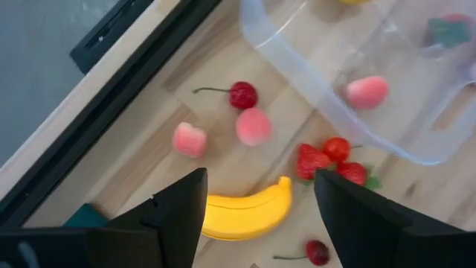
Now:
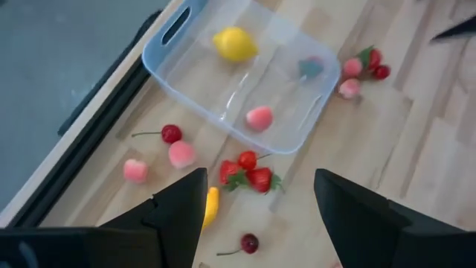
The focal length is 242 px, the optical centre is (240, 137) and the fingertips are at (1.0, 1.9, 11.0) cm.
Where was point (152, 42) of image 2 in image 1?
out of view
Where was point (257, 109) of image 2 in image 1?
[368, 80]
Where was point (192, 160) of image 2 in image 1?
[268, 138]
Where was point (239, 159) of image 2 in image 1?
[325, 146]
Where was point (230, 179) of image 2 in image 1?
[313, 170]
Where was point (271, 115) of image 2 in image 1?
[386, 91]
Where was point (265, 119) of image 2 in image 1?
[380, 98]
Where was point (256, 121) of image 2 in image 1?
[365, 97]
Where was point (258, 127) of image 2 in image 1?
[363, 105]
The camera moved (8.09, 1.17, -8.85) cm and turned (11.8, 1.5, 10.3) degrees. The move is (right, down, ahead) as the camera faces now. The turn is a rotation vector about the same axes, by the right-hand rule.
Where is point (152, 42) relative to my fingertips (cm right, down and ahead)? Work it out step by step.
In image 1: out of view, so can't triangulate
Estimated depth ≈ 25.6 cm
Right of the camera = (x - centre x) · depth / focal length = (152 - 240) · 25.6 / 242 = -9.3 cm
Down from the camera = (y - centre y) · depth / focal length = (42 - 137) · 25.6 / 242 = -10.0 cm
From the fingertips = (right, down, depth) - fingertips = (-9.3, -10.0, 25.6) - (1.0, 1.9, 11.0) = (-10.3, -11.9, 14.6) cm
Is that point where the fingertips would close? no
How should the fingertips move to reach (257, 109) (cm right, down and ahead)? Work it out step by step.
In image 1: (368, 80)
Lens distortion: small
With the camera's turn undone = (368, 80) rotated by (-11.8, -1.5, -10.3) degrees = (348, 111)
Disparity in x = 348 - 257 = 91 px
Pixels from centre = 348 - 240 = 108 px
Depth = (focal length · move right - pixels from centre · move ahead) / disparity = (242 · 8.09 - 108 · (-8.85)) / 91 = (1957.78 - (-955.8)) / 91 = 2913.58 / 91 = 32.0 cm
Right of the camera = (x - centre x) · depth / focal length = (257 - 240) · 32.0 / 242 = 2.2 cm
Down from the camera = (y - centre y) · depth / focal length = (109 - 137) · 32.0 / 242 = -3.7 cm
From the fingertips = (right, down, depth) - fingertips = (2.2, -3.7, 32.0) - (1.0, 1.9, 11.0) = (1.2, -5.6, 21.0) cm
Is that point where the fingertips would close? no
